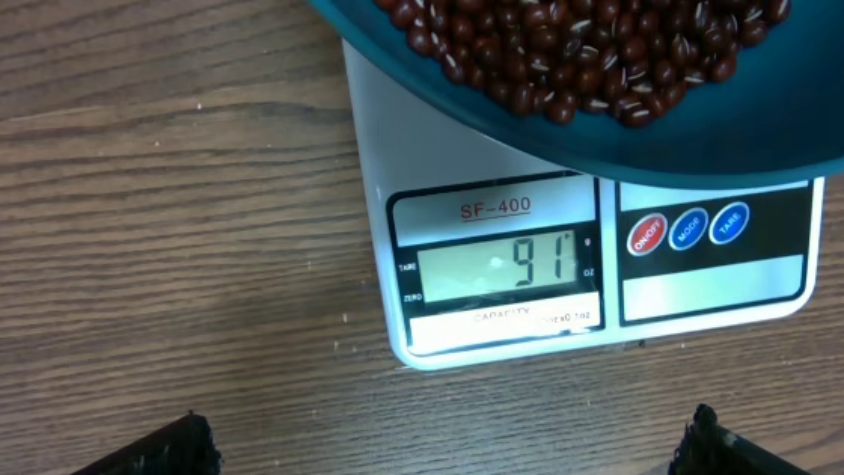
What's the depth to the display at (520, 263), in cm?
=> 16.2 cm
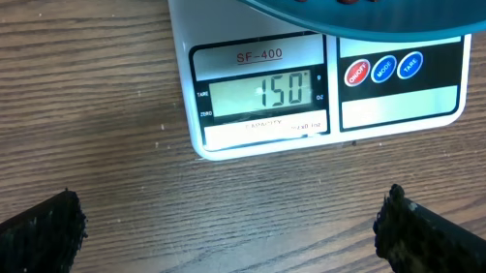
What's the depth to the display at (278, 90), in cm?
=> 16.2 cm
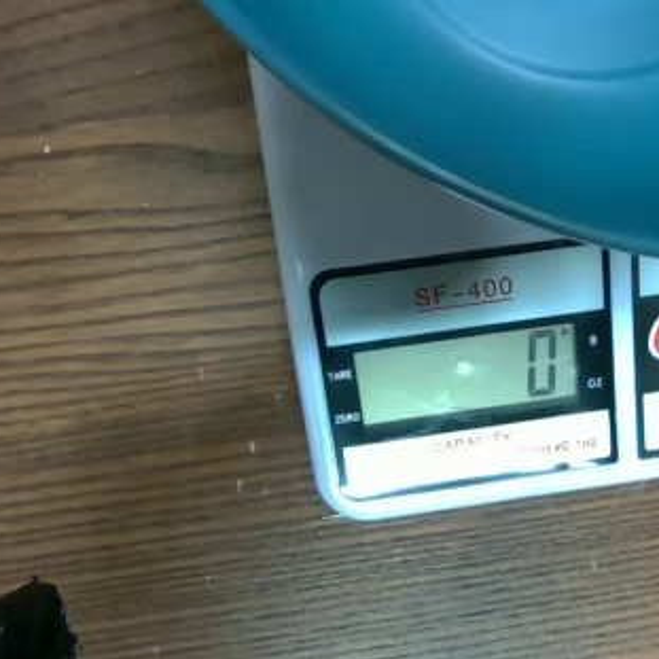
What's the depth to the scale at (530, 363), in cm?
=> 16.3 cm
